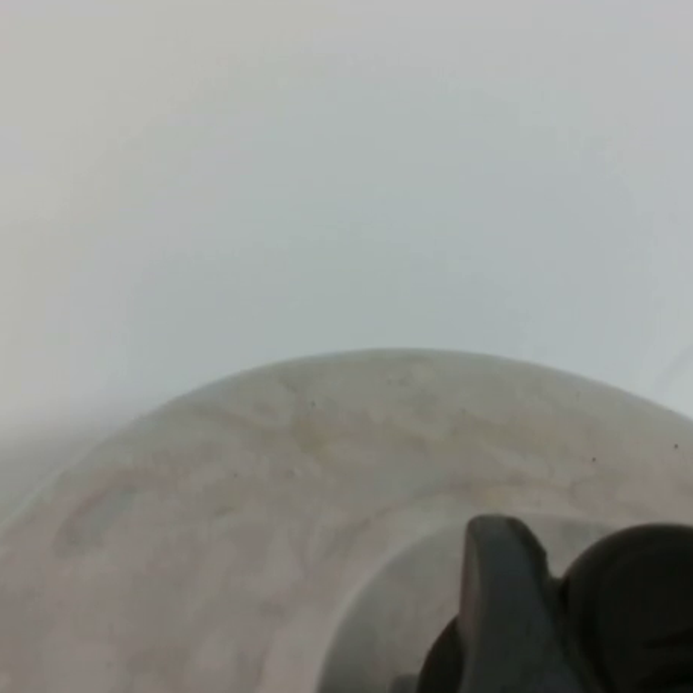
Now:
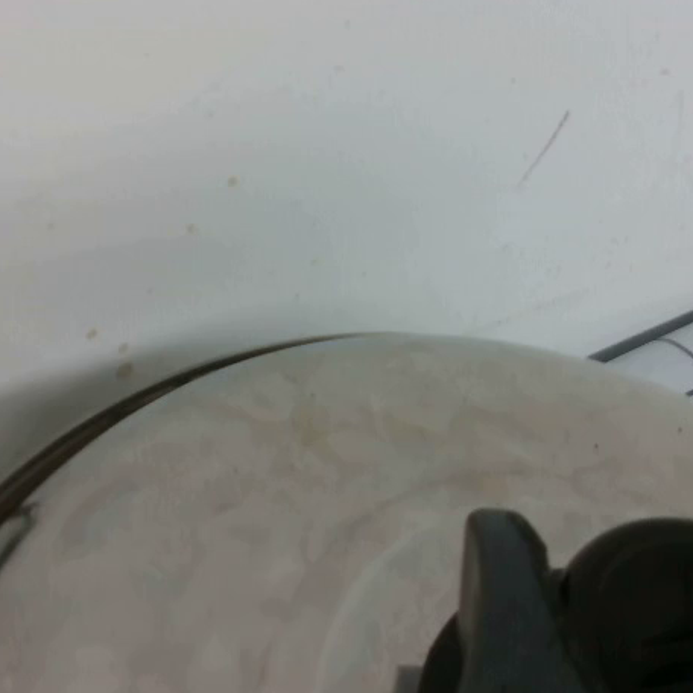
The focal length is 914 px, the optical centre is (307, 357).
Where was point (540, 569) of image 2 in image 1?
on the gripper
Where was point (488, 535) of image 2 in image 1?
on the gripper
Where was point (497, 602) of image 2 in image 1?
on the gripper
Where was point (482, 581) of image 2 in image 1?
on the gripper
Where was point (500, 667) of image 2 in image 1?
on the gripper
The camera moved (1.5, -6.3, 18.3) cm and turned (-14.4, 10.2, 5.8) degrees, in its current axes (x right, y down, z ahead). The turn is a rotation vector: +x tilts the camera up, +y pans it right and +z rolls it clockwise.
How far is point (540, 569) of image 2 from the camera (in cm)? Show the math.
In image 1: it moves with the camera, so can't triangulate
Estimated depth: about 9.7 cm
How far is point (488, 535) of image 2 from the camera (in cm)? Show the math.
In image 1: it moves with the camera, so can't triangulate
Estimated depth: about 10.5 cm
